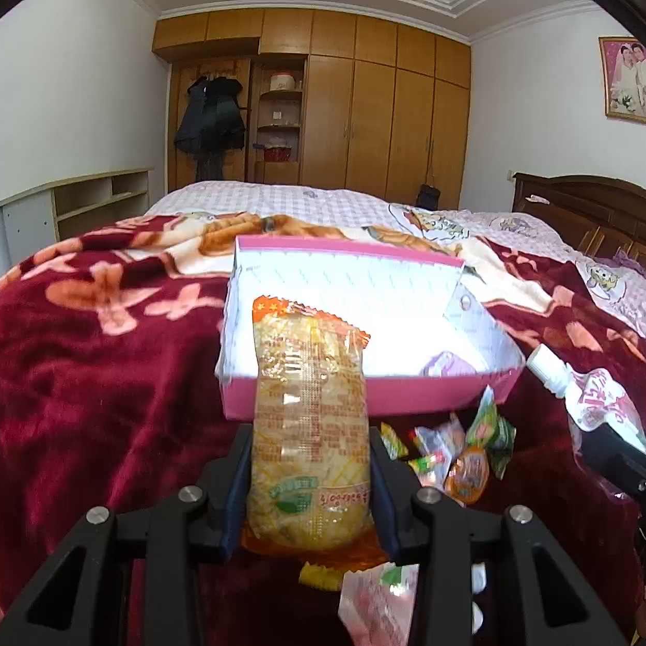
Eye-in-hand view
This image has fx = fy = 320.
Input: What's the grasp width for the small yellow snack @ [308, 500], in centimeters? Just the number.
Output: 3.7
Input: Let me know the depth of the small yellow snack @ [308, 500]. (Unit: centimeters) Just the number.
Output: 8.6
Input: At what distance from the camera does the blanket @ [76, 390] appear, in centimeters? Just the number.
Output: 20.6
